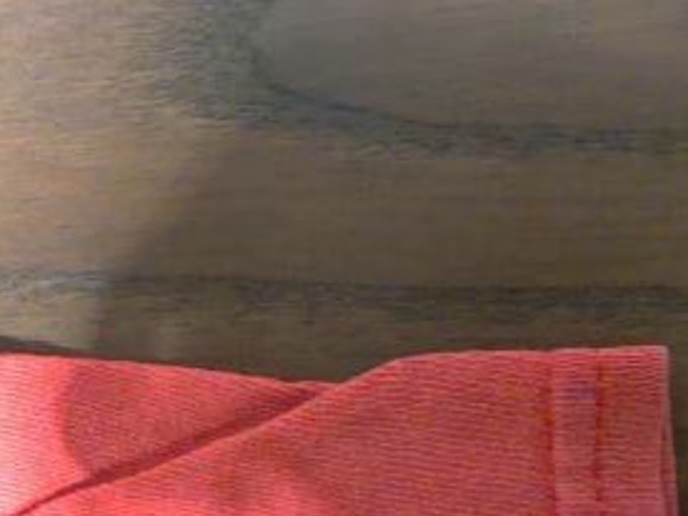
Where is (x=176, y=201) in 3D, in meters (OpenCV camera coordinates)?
(-0.025, -0.008, 0.120)

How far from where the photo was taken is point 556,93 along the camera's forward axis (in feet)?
0.36

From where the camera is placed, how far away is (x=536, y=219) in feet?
0.35

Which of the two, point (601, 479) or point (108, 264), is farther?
point (108, 264)

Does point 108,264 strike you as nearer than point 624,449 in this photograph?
No

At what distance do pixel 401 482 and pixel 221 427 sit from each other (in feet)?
0.09

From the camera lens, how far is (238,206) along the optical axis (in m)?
0.12

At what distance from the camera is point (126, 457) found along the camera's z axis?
117 millimetres

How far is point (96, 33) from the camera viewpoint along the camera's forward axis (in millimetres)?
126

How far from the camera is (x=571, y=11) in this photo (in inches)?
4.30

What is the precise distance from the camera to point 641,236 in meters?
0.10

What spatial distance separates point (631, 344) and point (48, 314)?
0.275ft

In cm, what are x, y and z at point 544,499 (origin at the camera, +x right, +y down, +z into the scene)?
(2.5, 3.0, 10.3)

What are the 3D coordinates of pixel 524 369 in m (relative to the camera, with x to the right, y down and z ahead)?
(0.023, 0.014, 0.104)

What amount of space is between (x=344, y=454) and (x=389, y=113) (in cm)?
4.7

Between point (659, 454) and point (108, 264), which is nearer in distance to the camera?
point (659, 454)

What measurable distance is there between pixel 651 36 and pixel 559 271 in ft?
0.11

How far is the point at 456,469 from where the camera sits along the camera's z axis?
0.10 m

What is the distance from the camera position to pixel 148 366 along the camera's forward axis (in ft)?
0.39

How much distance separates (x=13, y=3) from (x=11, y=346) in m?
0.06

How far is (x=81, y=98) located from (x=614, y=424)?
0.09 metres
